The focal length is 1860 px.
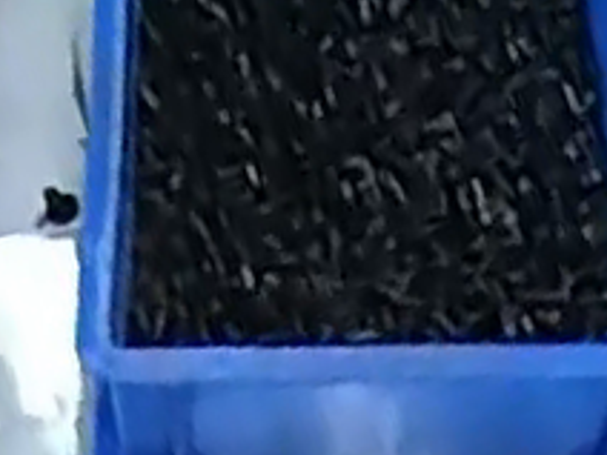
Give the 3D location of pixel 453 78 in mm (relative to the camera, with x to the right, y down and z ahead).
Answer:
(41, -41, 507)

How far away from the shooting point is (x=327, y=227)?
1.542ft

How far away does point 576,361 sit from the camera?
410 millimetres

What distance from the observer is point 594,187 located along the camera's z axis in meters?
0.478

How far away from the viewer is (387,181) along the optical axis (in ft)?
1.592

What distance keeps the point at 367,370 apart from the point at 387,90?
115 millimetres

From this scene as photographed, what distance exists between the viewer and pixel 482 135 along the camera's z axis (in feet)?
1.626

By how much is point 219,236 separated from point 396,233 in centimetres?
4.6

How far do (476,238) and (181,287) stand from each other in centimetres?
7.8

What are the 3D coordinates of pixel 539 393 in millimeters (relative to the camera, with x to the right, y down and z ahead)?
(53, 37, 419)

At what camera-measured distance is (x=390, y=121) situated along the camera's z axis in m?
0.498

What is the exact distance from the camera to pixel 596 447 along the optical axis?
0.448 meters

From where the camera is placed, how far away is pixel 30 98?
1.711 feet

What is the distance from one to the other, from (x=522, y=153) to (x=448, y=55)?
0.039m

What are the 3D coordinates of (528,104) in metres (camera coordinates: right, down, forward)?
(0.061, -0.033, 0.500)

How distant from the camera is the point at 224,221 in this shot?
1.533 feet
